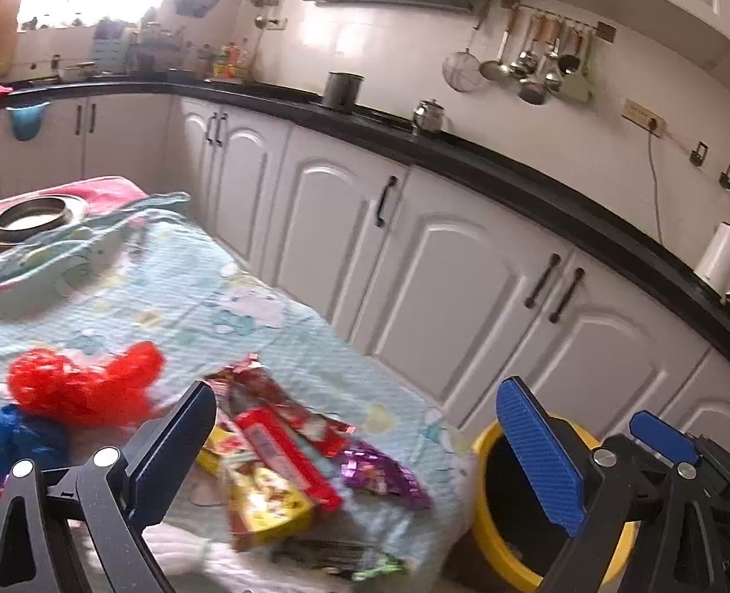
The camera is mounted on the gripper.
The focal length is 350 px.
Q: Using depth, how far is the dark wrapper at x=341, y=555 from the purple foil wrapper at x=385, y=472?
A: Approx. 7.5 cm
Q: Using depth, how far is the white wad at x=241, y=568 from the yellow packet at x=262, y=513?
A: Approx. 3.6 cm
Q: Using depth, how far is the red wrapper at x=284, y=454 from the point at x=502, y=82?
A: Approx. 130.5 cm
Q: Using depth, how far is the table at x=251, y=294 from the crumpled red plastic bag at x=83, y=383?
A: Approx. 22.6 cm
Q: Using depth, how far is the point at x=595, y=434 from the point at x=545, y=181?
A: Approx. 82.6 cm
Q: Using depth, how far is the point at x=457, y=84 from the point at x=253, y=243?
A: Approx. 95.3 cm
